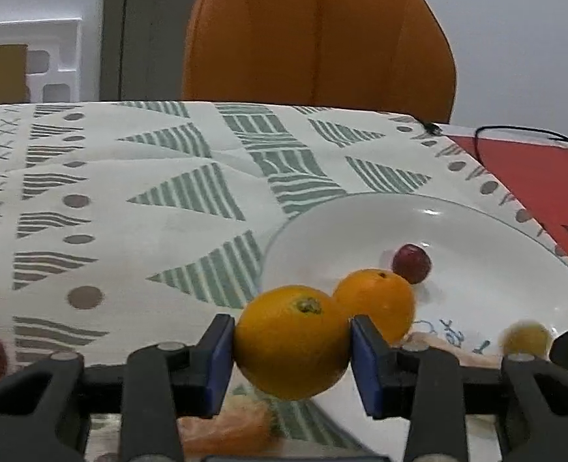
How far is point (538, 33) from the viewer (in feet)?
3.053

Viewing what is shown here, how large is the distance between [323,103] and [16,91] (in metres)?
1.190

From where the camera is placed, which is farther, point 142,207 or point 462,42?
point 462,42

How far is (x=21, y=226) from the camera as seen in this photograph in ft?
0.904

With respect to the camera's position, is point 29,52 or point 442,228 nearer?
point 442,228

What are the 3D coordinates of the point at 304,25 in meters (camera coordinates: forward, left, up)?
(0.730, -0.032, 0.328)

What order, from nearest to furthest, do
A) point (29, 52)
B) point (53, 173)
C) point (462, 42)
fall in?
point (53, 173)
point (462, 42)
point (29, 52)

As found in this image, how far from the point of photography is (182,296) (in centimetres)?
26.0

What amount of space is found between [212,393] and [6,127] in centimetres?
38.4

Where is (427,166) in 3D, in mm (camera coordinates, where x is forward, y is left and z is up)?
(443, -136, 60)

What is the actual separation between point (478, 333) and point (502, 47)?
102.2 centimetres

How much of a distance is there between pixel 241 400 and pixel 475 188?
0.984ft

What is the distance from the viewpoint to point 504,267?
0.298 m

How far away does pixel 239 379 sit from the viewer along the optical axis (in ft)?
0.748

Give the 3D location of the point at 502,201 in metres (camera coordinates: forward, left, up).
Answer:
(0.386, -0.187, 0.024)

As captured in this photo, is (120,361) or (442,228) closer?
(120,361)

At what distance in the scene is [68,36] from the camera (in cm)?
141.6

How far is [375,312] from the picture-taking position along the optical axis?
234mm

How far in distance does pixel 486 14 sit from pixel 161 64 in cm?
108.5

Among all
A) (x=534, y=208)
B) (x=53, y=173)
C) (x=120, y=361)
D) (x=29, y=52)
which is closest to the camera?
(x=120, y=361)

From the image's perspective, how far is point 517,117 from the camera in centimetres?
103.7

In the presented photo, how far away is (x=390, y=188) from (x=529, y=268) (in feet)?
0.473

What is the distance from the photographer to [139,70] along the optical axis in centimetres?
158.7
